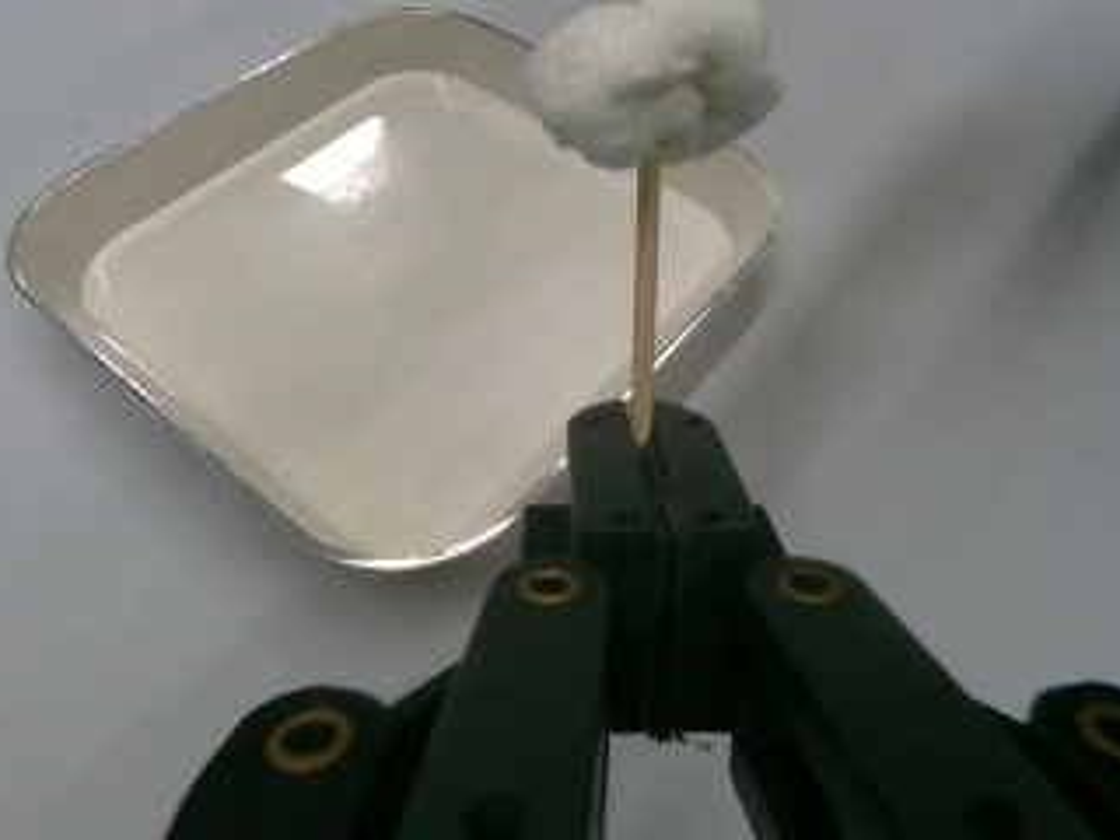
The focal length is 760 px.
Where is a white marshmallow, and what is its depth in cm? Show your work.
Location: (652, 78)
Edge pixels: (532, 96), (771, 66)
Span in pixels = √((771 − 532)² + (96 − 66)²) = 241 px
Actual span ≈ 3.1 cm
Depth = focal length × actual span ÷ span in pixels = 760 × 3.1 ÷ 241 = 9.8 cm
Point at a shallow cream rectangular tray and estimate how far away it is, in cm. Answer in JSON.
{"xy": [330, 264], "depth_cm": 20.1}
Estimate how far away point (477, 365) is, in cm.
18.4
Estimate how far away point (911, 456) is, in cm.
17.6
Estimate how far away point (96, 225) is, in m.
0.198
